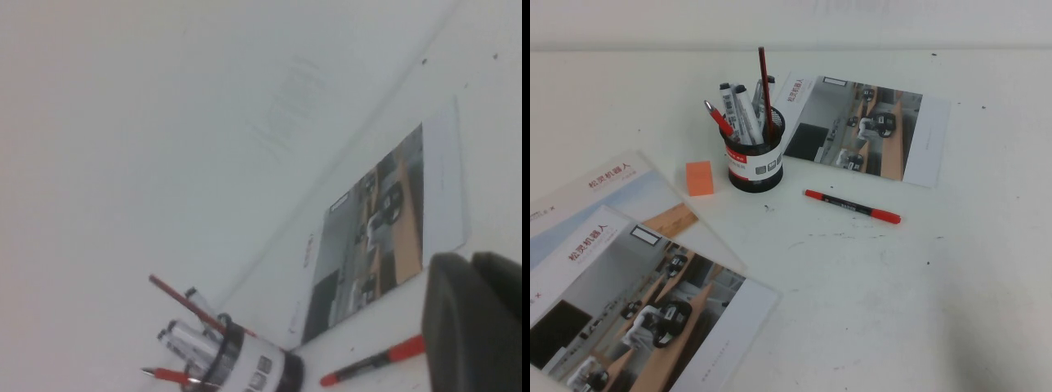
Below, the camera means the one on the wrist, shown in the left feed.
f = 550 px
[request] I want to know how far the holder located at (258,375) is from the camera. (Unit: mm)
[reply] 513mm
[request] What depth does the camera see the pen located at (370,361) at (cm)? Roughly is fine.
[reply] 44cm
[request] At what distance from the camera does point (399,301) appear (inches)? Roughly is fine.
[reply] 18in
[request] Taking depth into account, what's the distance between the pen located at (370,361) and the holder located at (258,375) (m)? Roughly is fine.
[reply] 0.12m
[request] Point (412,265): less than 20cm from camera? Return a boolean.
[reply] False
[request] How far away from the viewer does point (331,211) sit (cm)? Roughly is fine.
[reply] 68cm
